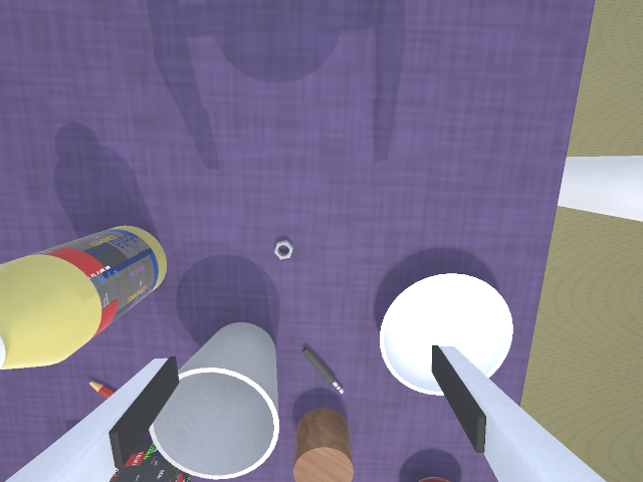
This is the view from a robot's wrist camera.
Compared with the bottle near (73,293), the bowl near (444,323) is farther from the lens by 11.0 cm.
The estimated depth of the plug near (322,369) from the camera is 29.1 cm.
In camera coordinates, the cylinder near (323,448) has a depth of 26.5 cm.
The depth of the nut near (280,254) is 27.1 cm.
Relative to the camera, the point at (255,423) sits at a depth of 25.1 cm.
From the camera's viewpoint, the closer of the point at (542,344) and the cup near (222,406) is the cup near (222,406).
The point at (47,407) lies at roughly 30.5 cm from the camera.
